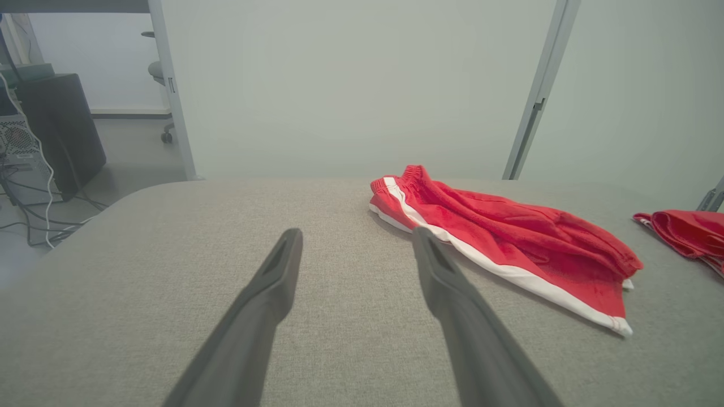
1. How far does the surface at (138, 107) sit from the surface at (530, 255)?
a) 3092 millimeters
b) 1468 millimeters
a)
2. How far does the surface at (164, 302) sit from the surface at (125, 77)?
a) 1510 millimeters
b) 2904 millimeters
b)
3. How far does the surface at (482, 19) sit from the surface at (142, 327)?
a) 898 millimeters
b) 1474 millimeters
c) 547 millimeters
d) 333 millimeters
a)
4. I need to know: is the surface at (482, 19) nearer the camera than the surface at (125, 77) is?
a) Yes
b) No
a)
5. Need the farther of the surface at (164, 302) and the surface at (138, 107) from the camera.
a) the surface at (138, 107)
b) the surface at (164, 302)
a)
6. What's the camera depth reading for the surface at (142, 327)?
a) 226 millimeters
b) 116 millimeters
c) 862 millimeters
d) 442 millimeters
a)
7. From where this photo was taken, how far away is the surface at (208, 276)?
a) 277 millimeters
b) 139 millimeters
a)
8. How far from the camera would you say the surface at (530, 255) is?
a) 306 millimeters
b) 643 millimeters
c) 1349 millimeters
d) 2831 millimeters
a)
